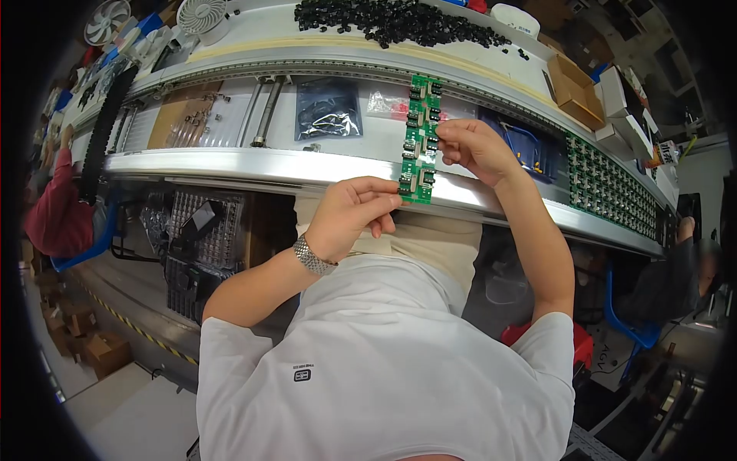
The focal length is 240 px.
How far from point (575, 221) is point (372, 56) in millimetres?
512

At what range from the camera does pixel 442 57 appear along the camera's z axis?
1.129ft

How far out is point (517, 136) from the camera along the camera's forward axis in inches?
17.44

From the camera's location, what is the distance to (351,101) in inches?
17.00

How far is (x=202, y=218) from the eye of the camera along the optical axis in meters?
0.479

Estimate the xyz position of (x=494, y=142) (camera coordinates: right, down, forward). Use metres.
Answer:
(0.149, -0.112, 0.265)

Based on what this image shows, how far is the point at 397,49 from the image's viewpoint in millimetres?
339

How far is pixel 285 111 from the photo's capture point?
42.4 centimetres

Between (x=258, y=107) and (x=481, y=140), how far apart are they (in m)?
0.445

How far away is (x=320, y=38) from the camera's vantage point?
32.1 centimetres

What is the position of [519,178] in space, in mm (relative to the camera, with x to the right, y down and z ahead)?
(190, -69, 276)

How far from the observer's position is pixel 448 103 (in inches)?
17.51

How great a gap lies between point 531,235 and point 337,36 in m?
0.474

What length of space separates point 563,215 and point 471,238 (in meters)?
0.238

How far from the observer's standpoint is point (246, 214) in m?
0.609

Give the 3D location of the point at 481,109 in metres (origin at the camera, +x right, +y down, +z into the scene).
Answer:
(0.225, -0.262, 0.438)
